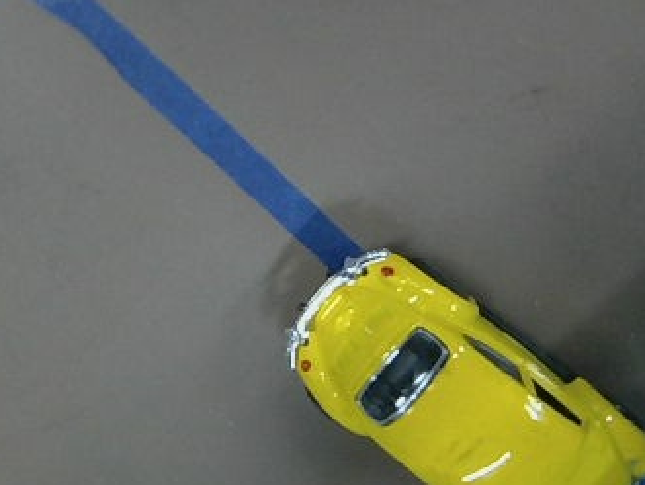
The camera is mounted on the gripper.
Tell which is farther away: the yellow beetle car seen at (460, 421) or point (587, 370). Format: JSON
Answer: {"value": "point (587, 370)"}
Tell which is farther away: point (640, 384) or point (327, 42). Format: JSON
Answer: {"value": "point (640, 384)"}
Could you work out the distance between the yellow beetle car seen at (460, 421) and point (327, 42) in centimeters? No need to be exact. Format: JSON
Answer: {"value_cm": 10}
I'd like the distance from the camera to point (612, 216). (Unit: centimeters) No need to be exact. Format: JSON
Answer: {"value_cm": 26}
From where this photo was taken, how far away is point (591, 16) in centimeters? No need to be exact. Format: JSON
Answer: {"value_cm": 24}
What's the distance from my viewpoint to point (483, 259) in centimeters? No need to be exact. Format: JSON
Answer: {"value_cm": 26}
